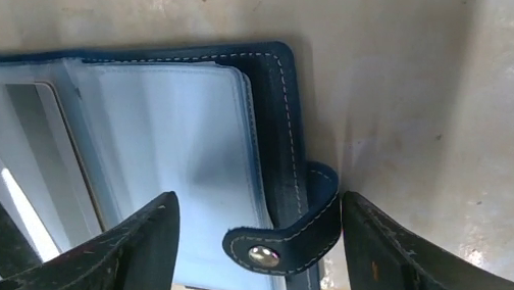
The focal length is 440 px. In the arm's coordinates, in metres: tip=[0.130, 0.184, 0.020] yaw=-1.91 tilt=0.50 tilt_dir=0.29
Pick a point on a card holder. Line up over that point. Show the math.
Card holder: at (283, 250)
Spot straight below the gripper: (260, 199)
Gap right in the image ~ 0.013 m
Gap up in the image ~ -0.002 m
Image right, in the arm's axes = (cos(yaw), sin(yaw)) = (cos(-1.91), sin(-1.91)) = (-0.333, -0.943)
Image up, in the arm's axes = (-sin(yaw), cos(yaw)) = (0.943, -0.333)
Move = gap right * image right + gap up * image up = 0.013 * (-0.333, -0.943) + (-0.002) * (0.943, -0.333) = (-0.006, -0.012) m
Target = tip + move = (0.130, 0.184) + (-0.006, -0.012) = (0.124, 0.172) m
Distance to move = sqrt((-0.006)**2 + (-0.012)**2) = 0.013 m
Already lined up (within 0.02 m)? 0.013 < 0.02, so yes
